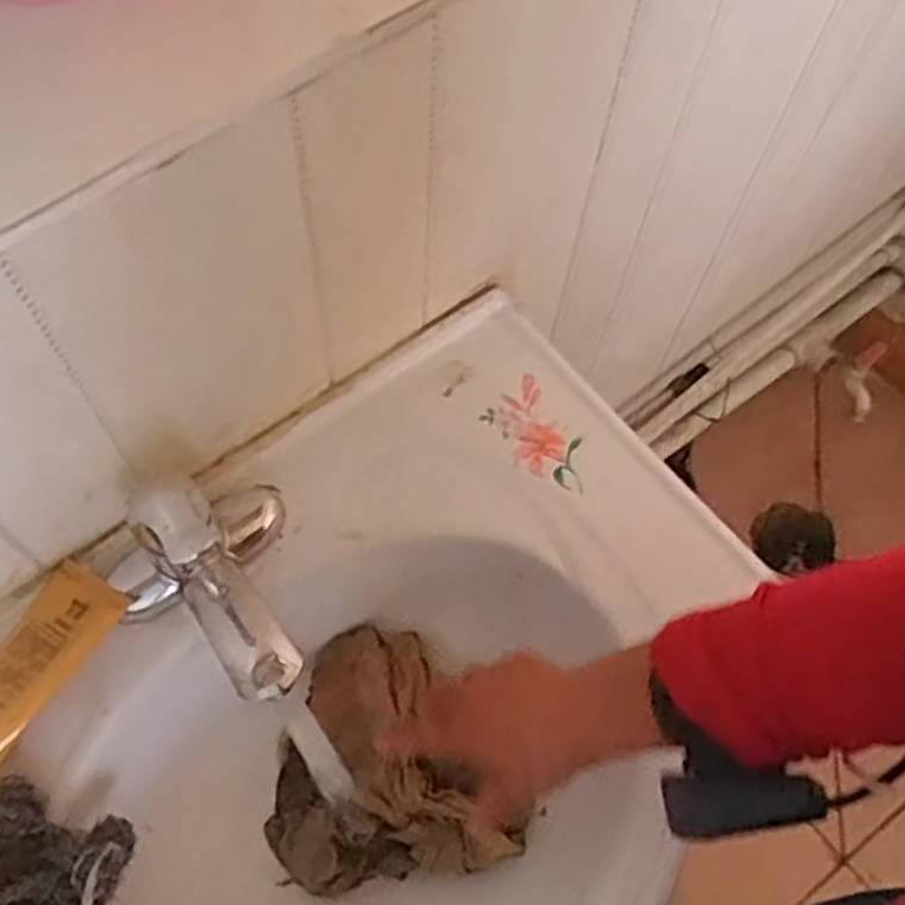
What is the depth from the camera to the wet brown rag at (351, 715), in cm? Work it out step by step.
Opposite edges: (363, 622), (361, 886)
Physical size across the view ≈ 18.7 cm
Size in the image = √((363 - 361)² + (886 - 622)²) = 264 px
Focal length ≈ 910 px
Depth = focal length × physical size / size in the image = 910 × 18.7 / 264 = 64.5 cm
